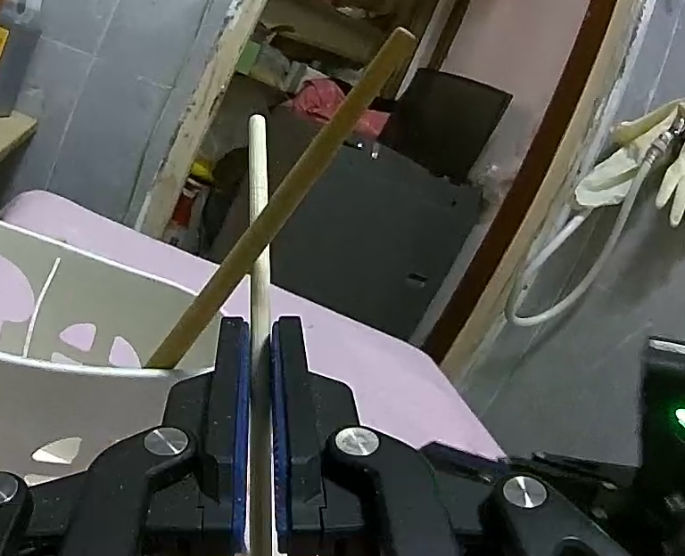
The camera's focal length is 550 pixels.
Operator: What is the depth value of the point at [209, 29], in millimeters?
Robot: About 735 mm
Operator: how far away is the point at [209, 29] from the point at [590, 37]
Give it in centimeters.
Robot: About 82.9 cm
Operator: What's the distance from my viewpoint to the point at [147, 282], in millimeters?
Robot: About 192 mm
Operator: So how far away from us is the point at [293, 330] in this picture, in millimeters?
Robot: About 120 mm
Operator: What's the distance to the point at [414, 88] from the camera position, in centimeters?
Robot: About 174.5 cm
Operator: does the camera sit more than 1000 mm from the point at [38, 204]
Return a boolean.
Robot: False
